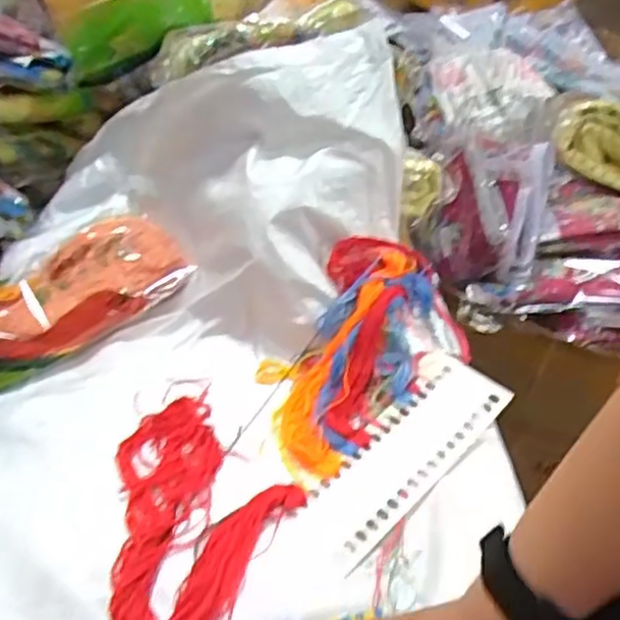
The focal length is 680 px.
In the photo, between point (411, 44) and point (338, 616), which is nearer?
point (338, 616)

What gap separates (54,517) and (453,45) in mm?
1641

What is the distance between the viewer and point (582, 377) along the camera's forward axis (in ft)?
3.652

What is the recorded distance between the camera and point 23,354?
26.80 inches

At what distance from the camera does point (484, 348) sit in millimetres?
1128

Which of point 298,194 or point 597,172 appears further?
point 597,172

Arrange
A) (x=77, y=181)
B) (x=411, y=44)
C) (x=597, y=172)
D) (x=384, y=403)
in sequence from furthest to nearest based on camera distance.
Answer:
(x=411, y=44), (x=597, y=172), (x=77, y=181), (x=384, y=403)

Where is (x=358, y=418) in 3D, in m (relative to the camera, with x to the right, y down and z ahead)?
(0.048, 0.105, 0.653)

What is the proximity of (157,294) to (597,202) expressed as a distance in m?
0.834

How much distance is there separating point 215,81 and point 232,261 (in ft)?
0.609

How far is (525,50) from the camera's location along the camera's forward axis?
1.820 m

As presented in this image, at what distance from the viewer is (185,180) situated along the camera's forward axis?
78.1 centimetres

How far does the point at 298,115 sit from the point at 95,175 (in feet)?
0.892

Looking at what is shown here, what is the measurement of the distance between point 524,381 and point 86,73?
2.717ft

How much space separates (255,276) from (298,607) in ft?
1.074

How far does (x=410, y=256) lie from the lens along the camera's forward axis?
73.7 cm

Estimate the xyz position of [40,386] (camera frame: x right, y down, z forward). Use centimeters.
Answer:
(-26.7, 7.6, 68.9)

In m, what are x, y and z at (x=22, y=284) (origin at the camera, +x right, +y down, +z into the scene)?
(-0.290, -0.026, 0.702)

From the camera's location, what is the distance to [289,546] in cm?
56.9

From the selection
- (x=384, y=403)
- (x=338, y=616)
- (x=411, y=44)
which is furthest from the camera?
(x=411, y=44)

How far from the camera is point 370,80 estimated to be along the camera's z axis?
73.4 centimetres

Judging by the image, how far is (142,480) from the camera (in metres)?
0.596

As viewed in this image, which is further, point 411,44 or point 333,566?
point 411,44
